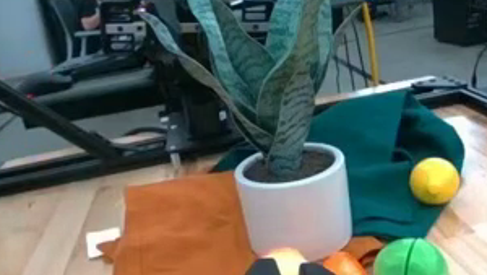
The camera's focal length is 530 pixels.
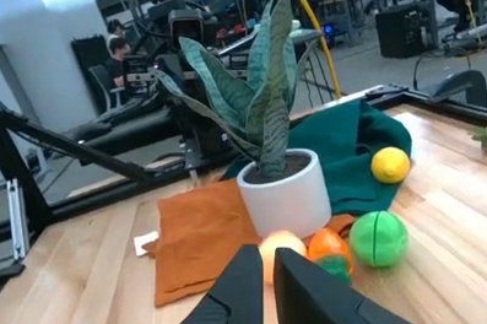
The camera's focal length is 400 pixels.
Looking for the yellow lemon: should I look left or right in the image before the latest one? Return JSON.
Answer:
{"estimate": "right"}
